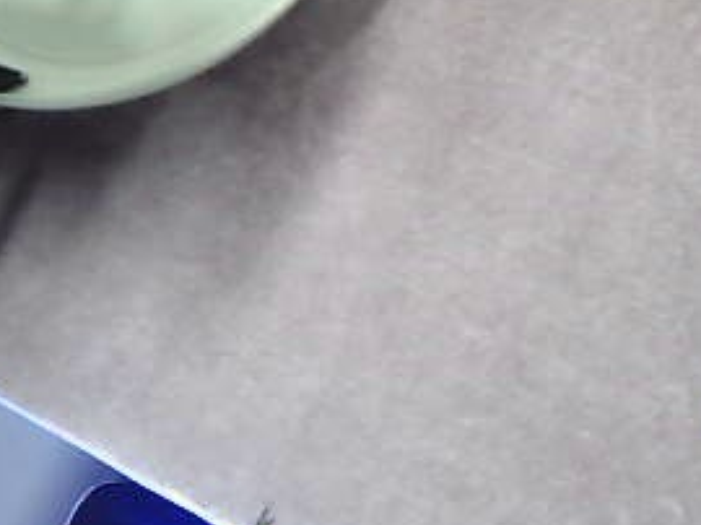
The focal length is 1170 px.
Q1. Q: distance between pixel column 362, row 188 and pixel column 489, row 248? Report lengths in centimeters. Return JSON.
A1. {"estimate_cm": 4}

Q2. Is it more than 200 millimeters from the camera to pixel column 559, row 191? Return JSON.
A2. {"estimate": true}

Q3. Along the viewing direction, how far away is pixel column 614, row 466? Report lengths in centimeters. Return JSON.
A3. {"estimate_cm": 32}

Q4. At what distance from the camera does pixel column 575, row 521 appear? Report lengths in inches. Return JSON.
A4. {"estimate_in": 13}

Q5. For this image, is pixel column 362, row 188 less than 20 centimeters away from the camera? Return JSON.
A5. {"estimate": false}

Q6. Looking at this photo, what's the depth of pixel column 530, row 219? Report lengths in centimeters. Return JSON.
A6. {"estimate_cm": 34}

